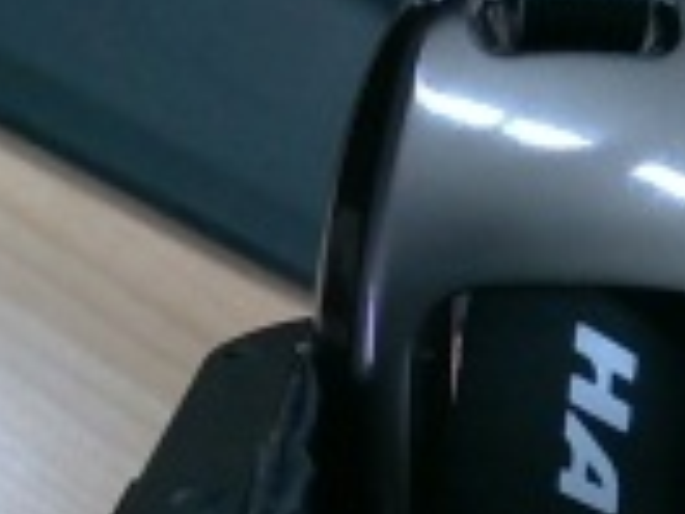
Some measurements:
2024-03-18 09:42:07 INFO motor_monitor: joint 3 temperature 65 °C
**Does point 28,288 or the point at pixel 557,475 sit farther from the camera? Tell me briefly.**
Point 28,288 lies farther out.

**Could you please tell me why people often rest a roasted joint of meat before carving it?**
Resting helps the meat keep more of its juices when it is cut.

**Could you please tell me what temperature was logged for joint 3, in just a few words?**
65 °C

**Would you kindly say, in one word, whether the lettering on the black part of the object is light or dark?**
Light

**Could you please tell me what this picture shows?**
It is a blurry close-up of a glossy silver-grey and black object with pale lettering, with a light wood-like surface and a dark bluish-green area behind it.

